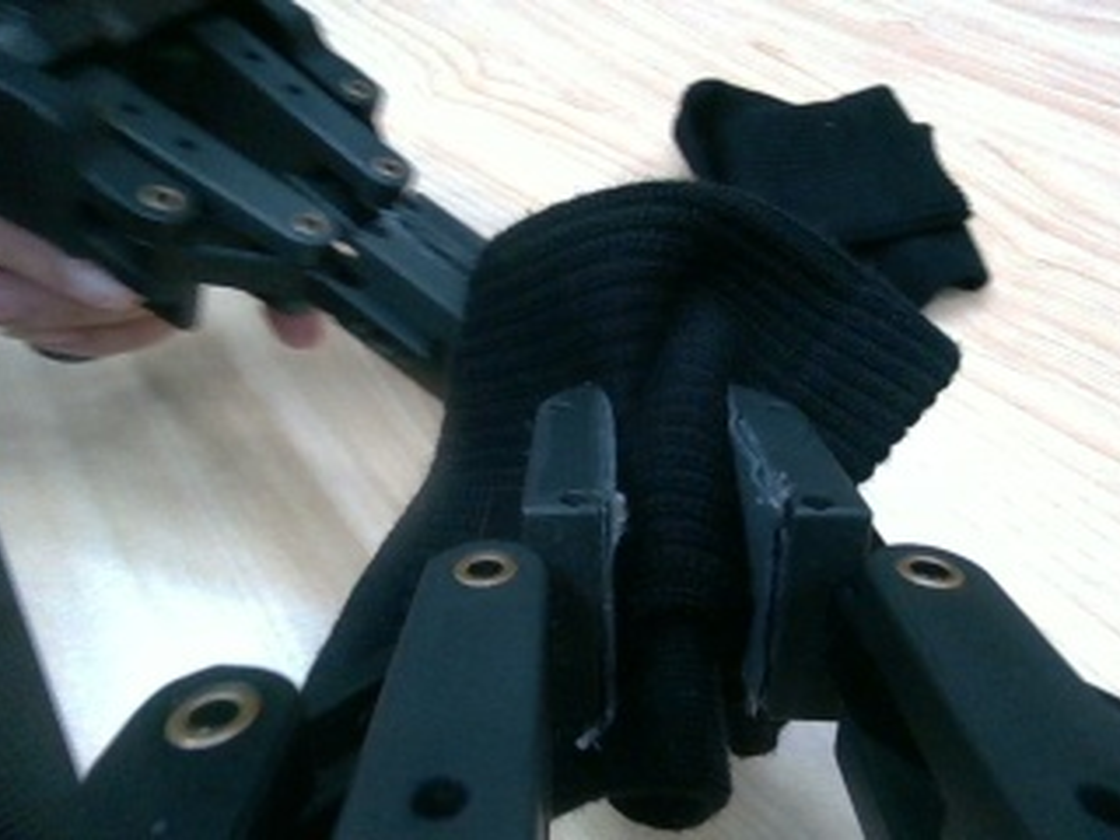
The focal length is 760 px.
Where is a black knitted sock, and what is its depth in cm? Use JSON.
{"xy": [831, 159], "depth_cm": 25.5}
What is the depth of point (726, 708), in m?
0.088
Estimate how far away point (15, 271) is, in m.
0.149
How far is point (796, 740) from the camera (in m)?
0.167
